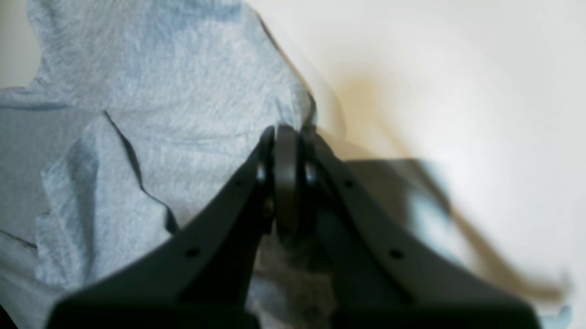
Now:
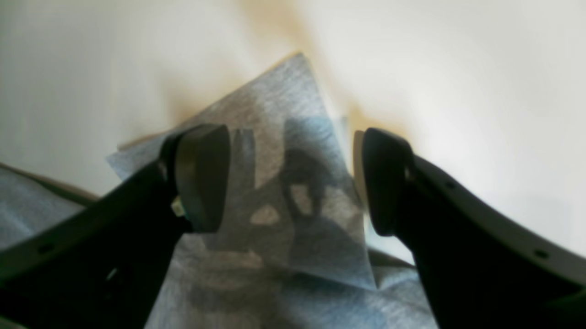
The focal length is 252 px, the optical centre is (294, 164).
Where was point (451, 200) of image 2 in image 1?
on the gripper
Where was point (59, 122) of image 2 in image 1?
out of view
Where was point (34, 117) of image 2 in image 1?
out of view
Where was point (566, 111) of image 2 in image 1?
out of view
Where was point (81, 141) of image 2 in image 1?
out of view
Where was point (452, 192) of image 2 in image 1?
on the gripper
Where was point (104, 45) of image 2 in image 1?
out of view
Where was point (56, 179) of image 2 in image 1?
out of view
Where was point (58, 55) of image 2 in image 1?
out of view
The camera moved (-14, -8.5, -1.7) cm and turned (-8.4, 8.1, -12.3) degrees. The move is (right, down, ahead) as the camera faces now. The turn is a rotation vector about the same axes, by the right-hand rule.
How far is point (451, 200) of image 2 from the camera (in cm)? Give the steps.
Same point in image 1: it moves with the camera, so can't triangulate
Depth ≈ 6.4 cm
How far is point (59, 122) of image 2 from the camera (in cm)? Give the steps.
Same point in image 1: out of view, so can't triangulate
Depth ≈ 21.3 cm
